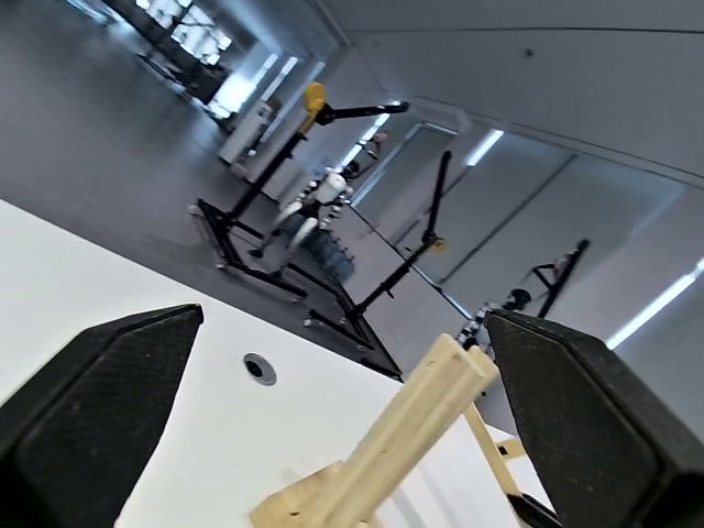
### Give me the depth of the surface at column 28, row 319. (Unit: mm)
Approx. 283 mm.

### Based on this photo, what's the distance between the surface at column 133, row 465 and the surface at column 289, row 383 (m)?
Approx. 0.443 m.

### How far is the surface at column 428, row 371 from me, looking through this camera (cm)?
Approx. 24.0 cm.

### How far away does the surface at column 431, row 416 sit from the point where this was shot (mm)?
Approx. 237 mm.

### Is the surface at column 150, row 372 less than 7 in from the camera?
Yes.

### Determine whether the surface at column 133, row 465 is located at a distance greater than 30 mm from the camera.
Yes.

